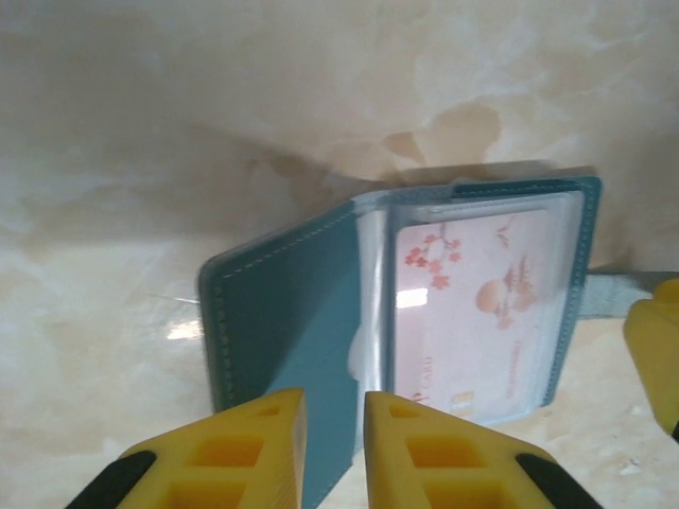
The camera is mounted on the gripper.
The distance between the lens and the pale credit card at (477, 308) is 15 cm.
In camera coordinates, pixel (671, 320) has a depth of 13 cm.
Pixel (380, 474) is at a depth of 7 cm.
The camera is separated from pixel (140, 130) by 11 cm.
